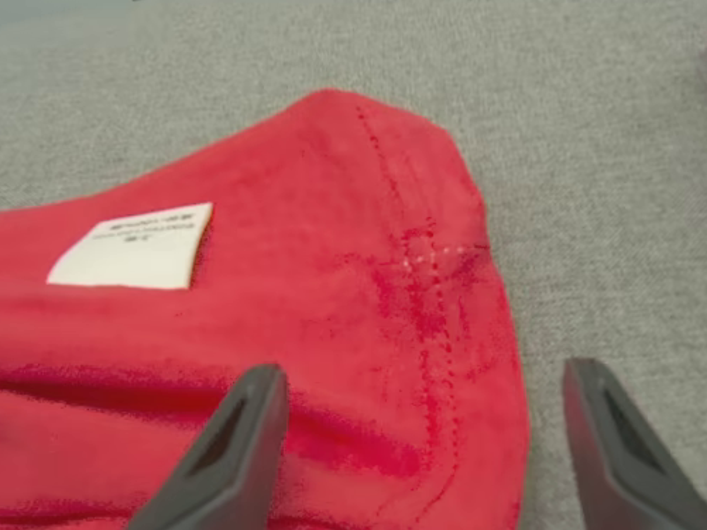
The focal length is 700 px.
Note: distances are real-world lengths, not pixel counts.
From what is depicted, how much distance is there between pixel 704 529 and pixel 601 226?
9.2 cm

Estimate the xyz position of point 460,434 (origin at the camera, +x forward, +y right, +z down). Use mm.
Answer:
(112, 18, 28)

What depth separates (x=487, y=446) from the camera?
0.110 metres

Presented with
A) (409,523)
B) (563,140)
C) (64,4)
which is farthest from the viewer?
(64,4)

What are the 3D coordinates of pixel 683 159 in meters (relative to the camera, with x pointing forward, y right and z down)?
(0.163, 0.078, -0.025)

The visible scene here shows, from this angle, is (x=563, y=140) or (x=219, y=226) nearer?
(x=219, y=226)

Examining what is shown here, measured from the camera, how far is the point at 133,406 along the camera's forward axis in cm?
12.7

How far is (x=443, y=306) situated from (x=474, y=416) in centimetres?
2.2

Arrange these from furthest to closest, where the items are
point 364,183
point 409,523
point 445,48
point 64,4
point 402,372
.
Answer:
point 64,4
point 445,48
point 364,183
point 402,372
point 409,523

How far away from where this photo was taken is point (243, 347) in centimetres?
12.7

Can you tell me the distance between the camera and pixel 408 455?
110mm

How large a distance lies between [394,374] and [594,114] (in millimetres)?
101

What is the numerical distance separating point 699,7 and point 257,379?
0.636 feet

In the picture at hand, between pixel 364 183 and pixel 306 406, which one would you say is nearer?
pixel 306 406

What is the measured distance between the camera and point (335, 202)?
0.482ft

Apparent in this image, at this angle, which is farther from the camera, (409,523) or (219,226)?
(219,226)

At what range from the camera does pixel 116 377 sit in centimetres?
12.5

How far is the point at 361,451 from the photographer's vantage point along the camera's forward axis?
0.113 metres

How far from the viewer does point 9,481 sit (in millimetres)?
122

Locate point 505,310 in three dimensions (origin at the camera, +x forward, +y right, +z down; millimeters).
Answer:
(127, 28, 9)

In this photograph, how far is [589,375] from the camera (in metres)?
0.095

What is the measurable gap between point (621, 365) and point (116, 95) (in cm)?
19.4

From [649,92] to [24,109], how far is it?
0.677 feet
